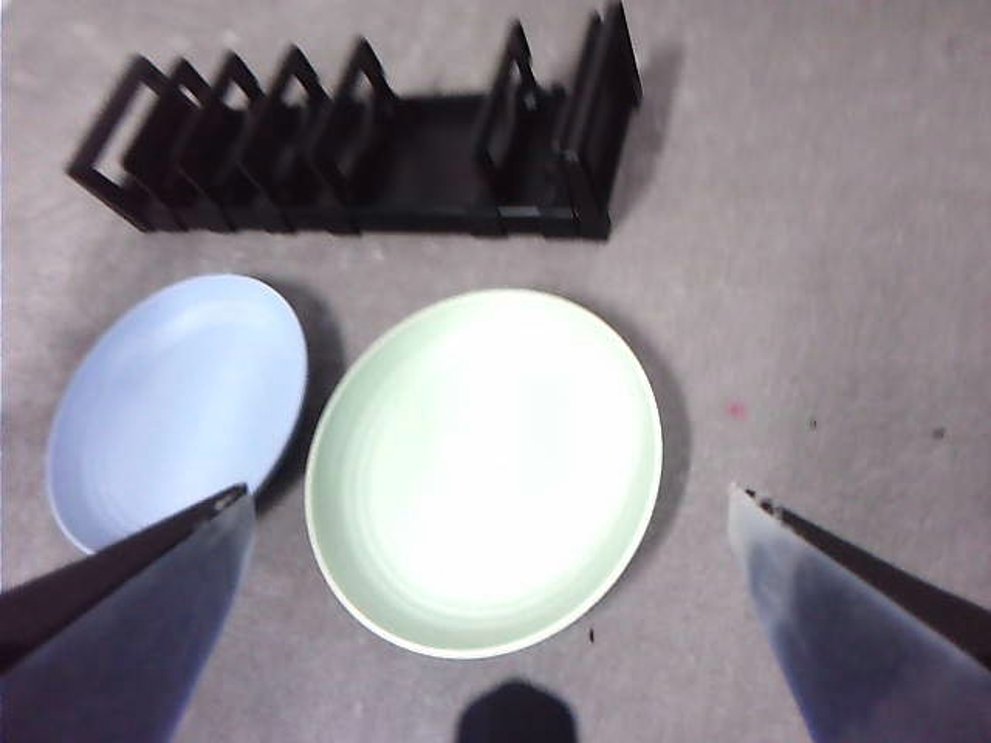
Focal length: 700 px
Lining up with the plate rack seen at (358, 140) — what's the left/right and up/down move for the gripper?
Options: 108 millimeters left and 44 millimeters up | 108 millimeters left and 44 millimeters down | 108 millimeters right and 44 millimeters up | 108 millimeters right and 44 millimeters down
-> 108 millimeters left and 44 millimeters up
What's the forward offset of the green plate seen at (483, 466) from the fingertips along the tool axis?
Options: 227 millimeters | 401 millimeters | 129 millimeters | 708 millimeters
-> 227 millimeters
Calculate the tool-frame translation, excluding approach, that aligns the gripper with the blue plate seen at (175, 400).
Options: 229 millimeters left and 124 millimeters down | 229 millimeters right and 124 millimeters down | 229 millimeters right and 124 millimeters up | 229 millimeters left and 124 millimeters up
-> 229 millimeters left and 124 millimeters down
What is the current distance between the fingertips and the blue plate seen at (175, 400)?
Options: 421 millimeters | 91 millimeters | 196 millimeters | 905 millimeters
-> 421 millimeters
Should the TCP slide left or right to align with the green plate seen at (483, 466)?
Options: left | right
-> left
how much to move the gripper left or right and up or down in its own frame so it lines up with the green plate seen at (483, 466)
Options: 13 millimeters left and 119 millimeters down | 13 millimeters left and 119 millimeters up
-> 13 millimeters left and 119 millimeters down
